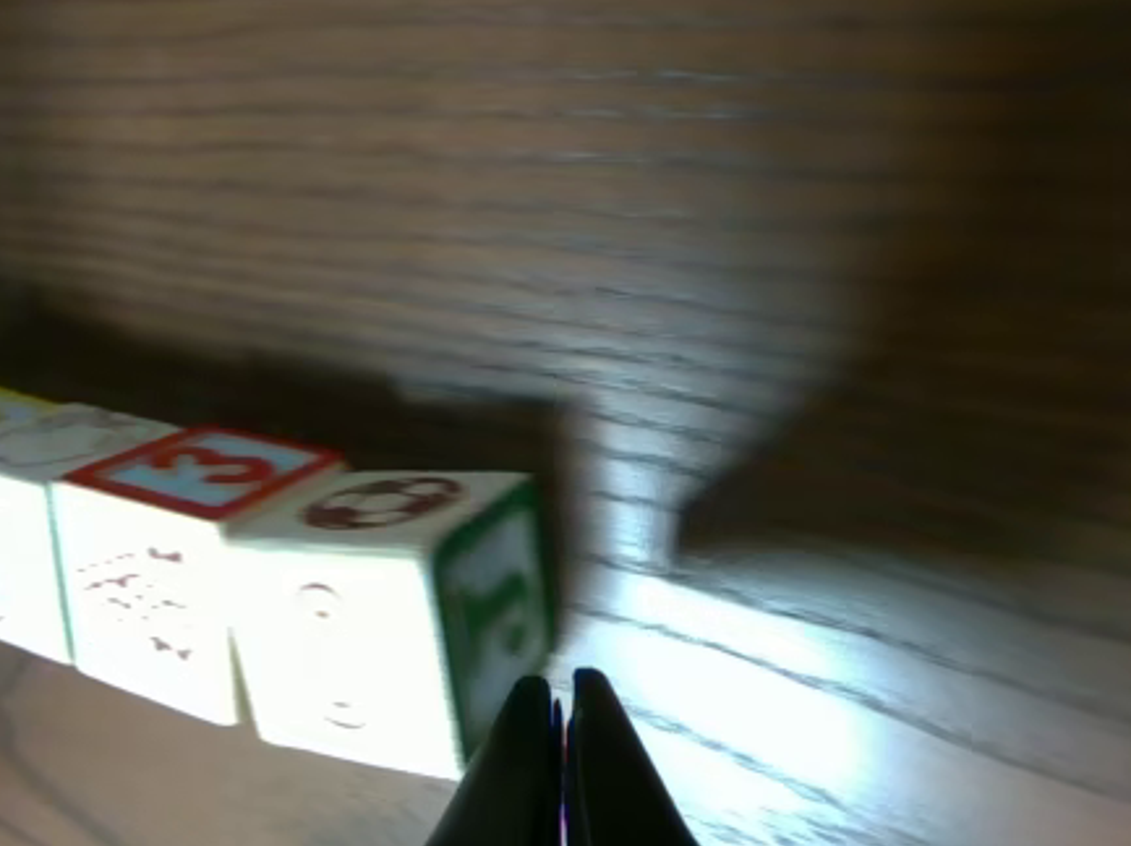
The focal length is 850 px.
The white cube located at column 393, row 622 measures 1.6 in across.
Along the camera's viewing axis, the white cube located at column 393, row 622 is 3.8 in out.
